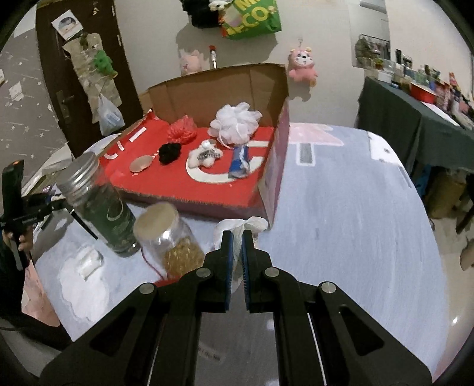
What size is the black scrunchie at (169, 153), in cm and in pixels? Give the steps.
Real size ≈ 3.8 cm
Edge pixels: (170, 142), (170, 163)
Apparent size = 163 − 142 = 21 px
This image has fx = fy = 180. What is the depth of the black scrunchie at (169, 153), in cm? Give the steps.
Depth = focal length × real size / apparent size = 180 × 3.8 / 21 = 32.6 cm
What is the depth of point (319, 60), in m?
0.831
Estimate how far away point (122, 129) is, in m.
1.286
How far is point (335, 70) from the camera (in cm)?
83.8
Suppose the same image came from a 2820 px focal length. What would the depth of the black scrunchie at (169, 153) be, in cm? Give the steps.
Depth = focal length × real size / apparent size = 2820 × 3.8 / 21 = 510.3 cm
